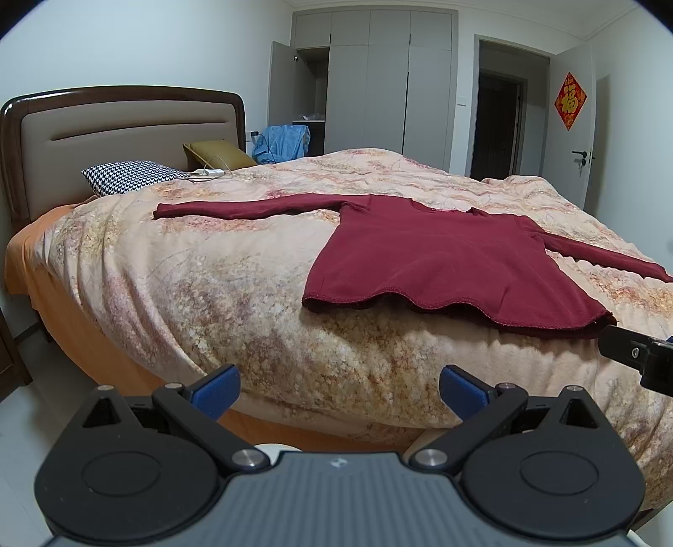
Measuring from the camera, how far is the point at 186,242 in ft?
1.432

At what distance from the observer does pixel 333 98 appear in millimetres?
2810

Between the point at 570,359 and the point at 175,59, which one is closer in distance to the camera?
the point at 570,359

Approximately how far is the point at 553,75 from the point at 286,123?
2895mm

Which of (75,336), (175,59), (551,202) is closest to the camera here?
(75,336)

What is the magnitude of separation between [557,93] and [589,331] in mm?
3122

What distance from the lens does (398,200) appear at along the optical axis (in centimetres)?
71.1

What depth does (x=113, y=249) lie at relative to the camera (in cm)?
43.0

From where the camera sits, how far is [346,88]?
272.7 cm

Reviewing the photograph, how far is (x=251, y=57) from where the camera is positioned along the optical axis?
216.8 centimetres

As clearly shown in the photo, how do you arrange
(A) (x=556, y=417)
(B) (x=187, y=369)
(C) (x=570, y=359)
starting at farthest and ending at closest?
1. (B) (x=187, y=369)
2. (C) (x=570, y=359)
3. (A) (x=556, y=417)

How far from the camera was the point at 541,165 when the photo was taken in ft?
8.452

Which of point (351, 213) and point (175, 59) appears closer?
point (351, 213)

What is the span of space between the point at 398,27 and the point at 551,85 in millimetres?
1639

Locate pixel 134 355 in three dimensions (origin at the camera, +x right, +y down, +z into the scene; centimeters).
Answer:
(-28.1, 8.7, 35.3)

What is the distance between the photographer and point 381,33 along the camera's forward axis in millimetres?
2347

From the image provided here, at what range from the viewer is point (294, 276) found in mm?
367

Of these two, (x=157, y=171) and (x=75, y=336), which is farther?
(x=157, y=171)

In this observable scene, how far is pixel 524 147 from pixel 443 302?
177.03 inches

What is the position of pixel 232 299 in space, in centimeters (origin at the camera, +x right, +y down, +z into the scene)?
(-12.8, 0.9, 35.5)

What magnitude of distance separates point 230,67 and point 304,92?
1.345 m

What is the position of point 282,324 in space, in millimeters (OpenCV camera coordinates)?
(-62, 34, 325)

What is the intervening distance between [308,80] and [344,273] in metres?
3.825
